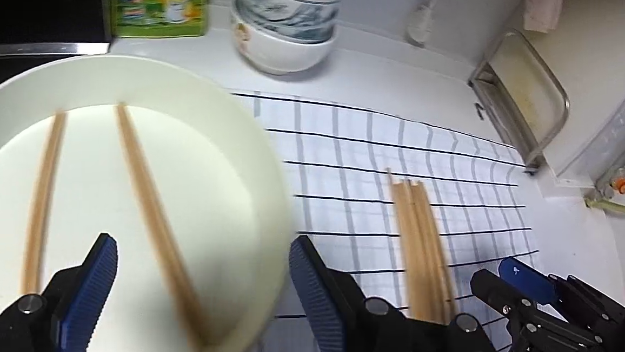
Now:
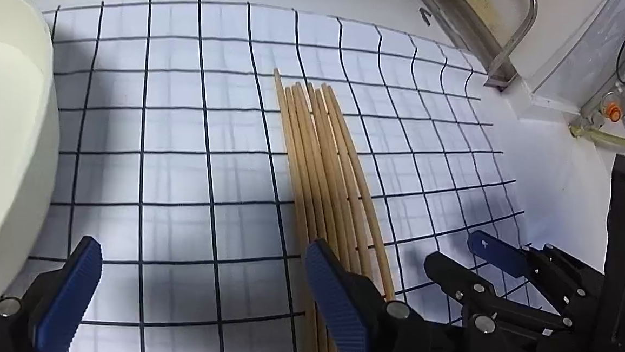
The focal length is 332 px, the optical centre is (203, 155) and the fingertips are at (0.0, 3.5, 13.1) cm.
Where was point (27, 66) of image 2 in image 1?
[210, 149]
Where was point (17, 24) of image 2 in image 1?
[202, 106]
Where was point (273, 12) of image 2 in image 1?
[386, 119]
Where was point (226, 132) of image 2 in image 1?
[359, 218]
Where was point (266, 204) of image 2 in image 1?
[387, 272]
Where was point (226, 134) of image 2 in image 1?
[359, 220]
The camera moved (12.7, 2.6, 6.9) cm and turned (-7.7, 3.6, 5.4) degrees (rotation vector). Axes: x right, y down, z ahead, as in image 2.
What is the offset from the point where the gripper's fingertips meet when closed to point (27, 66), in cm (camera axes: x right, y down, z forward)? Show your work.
Match in image 1: (210, 149)
Lens distortion: too large to triangulate
Depth: about 23.2 cm
Right of the camera: about -14.1 cm
Down from the camera: about -7.1 cm
Offset = (right, down, depth) - fingertips = (-14.1, -7.1, 23.2) - (0.0, 3.5, 13.1) = (-14.1, -10.6, 10.1) cm
Between the fingers? no
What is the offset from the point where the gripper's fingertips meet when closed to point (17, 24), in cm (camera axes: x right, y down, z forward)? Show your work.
Match in image 1: (202, 106)
Lens distortion: too large to triangulate
Depth: about 21.5 cm
Right of the camera: about -14.6 cm
Down from the camera: about -10.2 cm
Offset = (right, down, depth) - fingertips = (-14.6, -10.2, 21.5) - (0.0, 3.5, 13.1) = (-14.6, -13.7, 8.4) cm
Between the fingers? no
